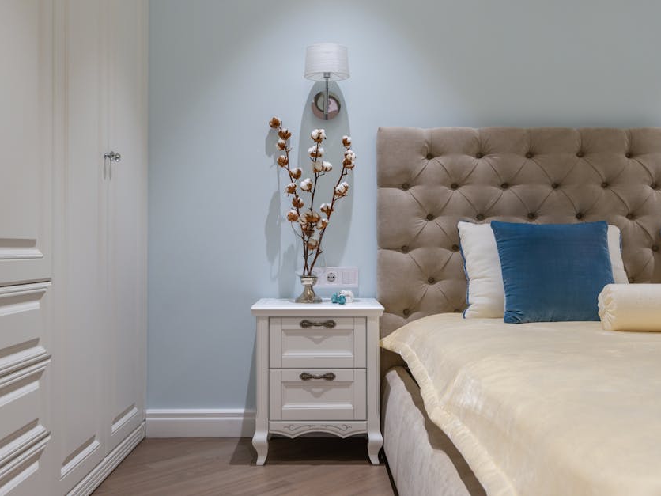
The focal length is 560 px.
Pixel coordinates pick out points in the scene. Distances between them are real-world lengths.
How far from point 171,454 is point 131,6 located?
177 cm

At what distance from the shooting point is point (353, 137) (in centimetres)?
244

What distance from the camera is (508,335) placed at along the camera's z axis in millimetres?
1570

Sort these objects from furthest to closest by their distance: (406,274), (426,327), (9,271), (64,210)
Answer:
(406,274), (426,327), (64,210), (9,271)

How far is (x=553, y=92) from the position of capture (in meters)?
2.48

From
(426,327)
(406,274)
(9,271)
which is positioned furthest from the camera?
(406,274)

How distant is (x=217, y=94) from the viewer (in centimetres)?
244

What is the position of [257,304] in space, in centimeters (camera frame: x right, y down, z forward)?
(-28, 22, 215)

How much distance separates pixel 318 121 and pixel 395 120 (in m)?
0.34

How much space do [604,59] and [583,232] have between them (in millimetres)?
945

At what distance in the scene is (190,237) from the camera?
243 cm

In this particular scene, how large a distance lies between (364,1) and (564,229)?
4.27 feet

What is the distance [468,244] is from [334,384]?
2.47 feet

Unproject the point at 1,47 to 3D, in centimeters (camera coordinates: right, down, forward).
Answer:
(-76, -46, 130)

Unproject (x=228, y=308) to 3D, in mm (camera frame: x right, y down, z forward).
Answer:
(-443, 262, 2436)

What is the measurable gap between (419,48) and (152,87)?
46.3 inches

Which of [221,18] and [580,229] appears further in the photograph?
[221,18]

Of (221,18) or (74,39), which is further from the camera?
(221,18)

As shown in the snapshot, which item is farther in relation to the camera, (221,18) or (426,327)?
(221,18)

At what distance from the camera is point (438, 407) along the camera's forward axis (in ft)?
4.63

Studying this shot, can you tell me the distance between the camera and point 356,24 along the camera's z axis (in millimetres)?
2453

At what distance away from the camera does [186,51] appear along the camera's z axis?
95.9 inches

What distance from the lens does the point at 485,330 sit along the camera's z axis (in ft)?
5.55
